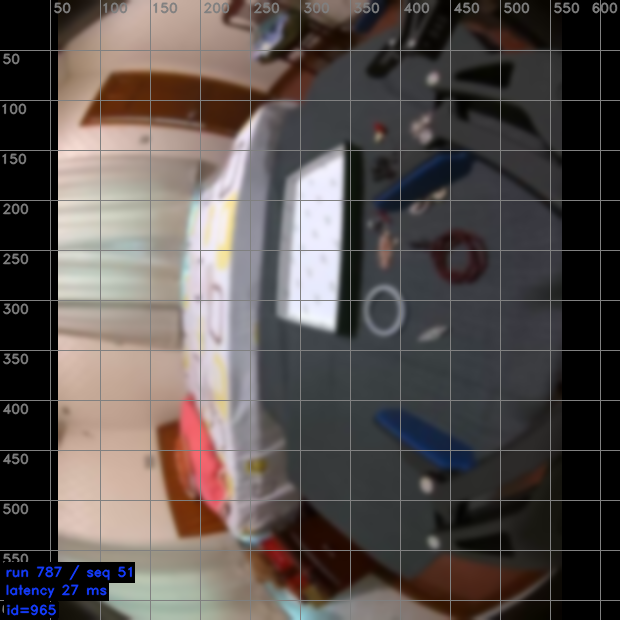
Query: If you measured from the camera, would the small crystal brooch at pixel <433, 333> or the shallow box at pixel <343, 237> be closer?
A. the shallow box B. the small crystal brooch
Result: B
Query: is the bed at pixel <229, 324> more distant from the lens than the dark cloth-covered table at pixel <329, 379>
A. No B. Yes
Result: B
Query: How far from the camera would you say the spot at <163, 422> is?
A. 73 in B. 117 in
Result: A
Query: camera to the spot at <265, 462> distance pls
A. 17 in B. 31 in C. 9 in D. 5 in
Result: B
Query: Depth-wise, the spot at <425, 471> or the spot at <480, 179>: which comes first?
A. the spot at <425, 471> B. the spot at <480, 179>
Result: A
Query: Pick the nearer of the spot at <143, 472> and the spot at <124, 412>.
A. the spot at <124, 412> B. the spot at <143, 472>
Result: B
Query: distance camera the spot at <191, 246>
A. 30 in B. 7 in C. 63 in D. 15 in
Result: C
